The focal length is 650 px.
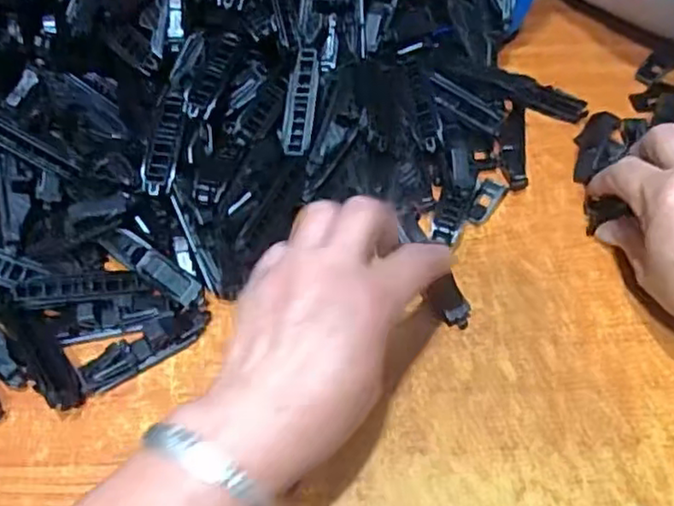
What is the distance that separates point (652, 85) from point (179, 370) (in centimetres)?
41.0

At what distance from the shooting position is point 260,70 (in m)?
0.445

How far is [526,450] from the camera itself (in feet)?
1.134

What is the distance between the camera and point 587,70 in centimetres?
52.9

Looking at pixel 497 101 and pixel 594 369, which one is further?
pixel 497 101

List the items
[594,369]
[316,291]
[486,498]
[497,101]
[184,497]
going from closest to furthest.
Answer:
[184,497] < [316,291] < [486,498] < [594,369] < [497,101]

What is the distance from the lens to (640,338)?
0.384m

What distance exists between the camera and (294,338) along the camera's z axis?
0.940ft

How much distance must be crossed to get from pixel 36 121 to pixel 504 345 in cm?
32.5

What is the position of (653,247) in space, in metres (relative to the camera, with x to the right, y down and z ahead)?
(0.167, -0.003, 0.348)

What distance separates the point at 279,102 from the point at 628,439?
0.291 m

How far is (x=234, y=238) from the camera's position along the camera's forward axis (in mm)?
390

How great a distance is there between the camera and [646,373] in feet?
1.216

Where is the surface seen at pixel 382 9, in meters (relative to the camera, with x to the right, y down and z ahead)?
(0.034, -0.180, 0.486)

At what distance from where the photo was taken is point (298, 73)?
446 millimetres

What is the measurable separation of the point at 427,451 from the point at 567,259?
0.523 feet

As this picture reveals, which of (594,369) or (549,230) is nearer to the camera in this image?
(594,369)

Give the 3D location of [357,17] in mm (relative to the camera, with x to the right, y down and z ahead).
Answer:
(15, -170, 474)

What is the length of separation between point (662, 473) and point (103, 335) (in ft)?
1.031

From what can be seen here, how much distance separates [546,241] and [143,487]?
29.1cm

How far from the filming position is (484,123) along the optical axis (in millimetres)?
467

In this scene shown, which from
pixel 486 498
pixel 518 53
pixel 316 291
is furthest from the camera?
pixel 518 53

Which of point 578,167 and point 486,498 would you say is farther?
point 578,167
